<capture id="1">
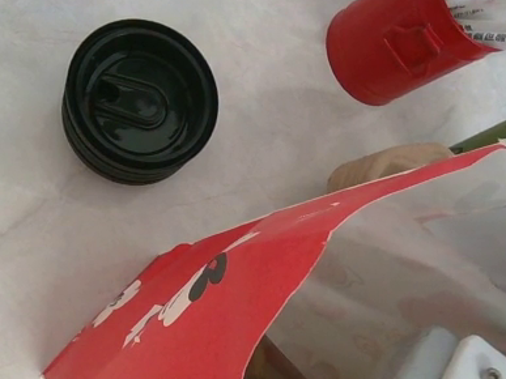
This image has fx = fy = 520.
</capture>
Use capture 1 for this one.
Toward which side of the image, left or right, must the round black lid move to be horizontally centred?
right
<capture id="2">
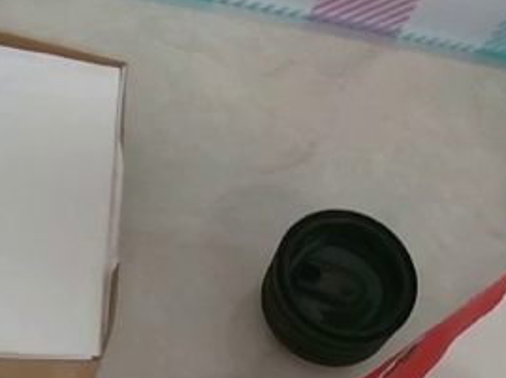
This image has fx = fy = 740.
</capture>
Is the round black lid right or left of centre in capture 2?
right
